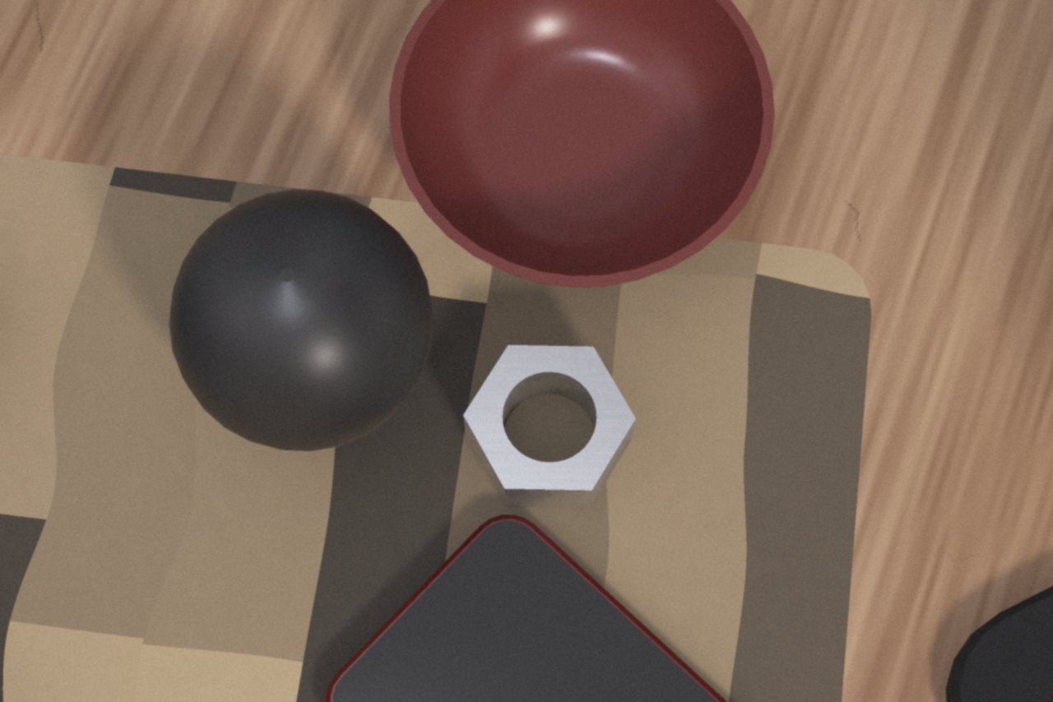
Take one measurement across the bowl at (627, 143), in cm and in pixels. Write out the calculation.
Physical span ≈ 10.0 cm
Edge pixels: (393, 143), (771, 143)
Apparent span = 771 - 393 = 378 px
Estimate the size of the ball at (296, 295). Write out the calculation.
Physical span ≈ 6.5 cm
Edge pixels: (279, 191), (322, 449)
Apparent span = sqrt((322 - 279)^2 + (449 - 191)^2) = 262 px
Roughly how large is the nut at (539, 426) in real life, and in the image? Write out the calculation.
Physical span ≈ 4.3 cm
Edge pixels: (465, 425), (633, 428)
Apparent span = sqrt((633 - 465)^2 + (428 - 425)^2) = 168 px
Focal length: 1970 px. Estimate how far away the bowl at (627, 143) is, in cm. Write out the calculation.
Depth = focal length * physical span / apparent span = 1970 * 10.0 / 378 = 52.1 cm
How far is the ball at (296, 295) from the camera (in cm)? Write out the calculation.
Depth = focal length * physical span / apparent span = 1970 * 6.5 / 262 = 48.9 cm
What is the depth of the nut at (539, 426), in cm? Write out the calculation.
Depth = focal length * physical span / apparent span = 1970 * 4.3 / 168 = 50.4 cm
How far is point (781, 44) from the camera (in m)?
0.564
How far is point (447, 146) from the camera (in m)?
0.542
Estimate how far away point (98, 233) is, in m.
0.546
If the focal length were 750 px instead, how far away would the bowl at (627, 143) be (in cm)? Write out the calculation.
Depth = focal length * physical span / apparent span = 750 * 10.0 / 378 = 19.8 cm
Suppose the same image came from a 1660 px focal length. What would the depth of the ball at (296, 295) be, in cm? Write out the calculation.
Depth = focal length * physical span / apparent span = 1660 * 6.5 / 262 = 41.2 cm
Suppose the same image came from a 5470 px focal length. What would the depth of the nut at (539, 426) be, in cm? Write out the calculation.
Depth = focal length * physical span / apparent span = 5470 * 4.3 / 168 = 140.0 cm
